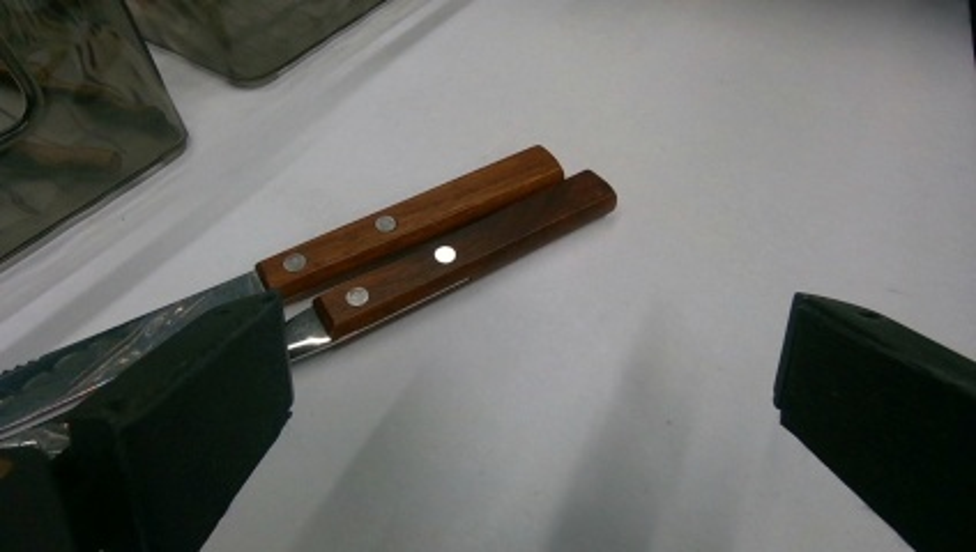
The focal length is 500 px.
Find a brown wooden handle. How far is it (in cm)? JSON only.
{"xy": [307, 267], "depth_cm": 13.4}
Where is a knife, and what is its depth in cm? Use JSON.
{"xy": [44, 385], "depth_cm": 11.4}
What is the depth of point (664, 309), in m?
0.148
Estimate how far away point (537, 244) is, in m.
0.151
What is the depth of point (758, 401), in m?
0.133
